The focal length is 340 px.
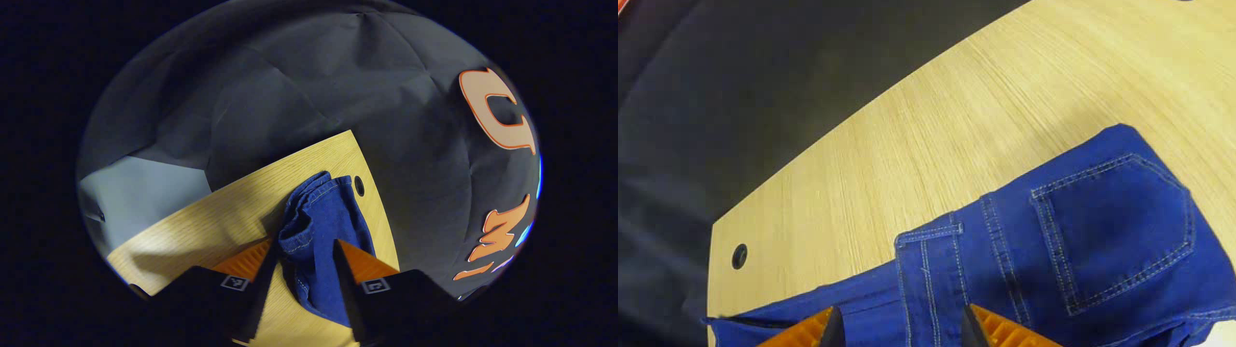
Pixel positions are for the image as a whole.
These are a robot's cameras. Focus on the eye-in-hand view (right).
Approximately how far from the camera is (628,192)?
0.466m

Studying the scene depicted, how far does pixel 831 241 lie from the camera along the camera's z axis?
1.478 feet

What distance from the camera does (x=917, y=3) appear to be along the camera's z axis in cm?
37.8

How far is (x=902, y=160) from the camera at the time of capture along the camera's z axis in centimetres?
45.4

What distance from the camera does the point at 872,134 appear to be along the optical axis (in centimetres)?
51.4

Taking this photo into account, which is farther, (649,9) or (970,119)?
(970,119)

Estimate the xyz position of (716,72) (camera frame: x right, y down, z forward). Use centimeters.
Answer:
(-26.1, -14.5, 34.2)

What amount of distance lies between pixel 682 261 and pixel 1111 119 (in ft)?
3.001

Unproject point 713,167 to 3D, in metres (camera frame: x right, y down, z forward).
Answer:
(-0.376, -0.013, 0.505)

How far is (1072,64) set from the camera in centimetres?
38.4

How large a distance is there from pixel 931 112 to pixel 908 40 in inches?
4.84

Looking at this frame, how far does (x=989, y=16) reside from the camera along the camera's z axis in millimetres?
439

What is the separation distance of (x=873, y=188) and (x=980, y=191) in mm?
160

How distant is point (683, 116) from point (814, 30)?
0.237 metres

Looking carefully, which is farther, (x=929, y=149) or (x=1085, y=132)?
(x=929, y=149)

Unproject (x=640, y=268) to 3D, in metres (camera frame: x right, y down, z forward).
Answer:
(-0.681, 0.265, 0.551)

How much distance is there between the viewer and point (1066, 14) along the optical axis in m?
0.428

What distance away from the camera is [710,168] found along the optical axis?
504mm

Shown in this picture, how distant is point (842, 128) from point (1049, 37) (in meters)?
0.379

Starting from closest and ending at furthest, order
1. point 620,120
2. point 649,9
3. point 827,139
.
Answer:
point 649,9
point 620,120
point 827,139

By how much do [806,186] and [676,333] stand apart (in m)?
0.708

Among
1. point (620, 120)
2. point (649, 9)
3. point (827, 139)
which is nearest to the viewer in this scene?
point (649, 9)

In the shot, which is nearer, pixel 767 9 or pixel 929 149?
pixel 767 9
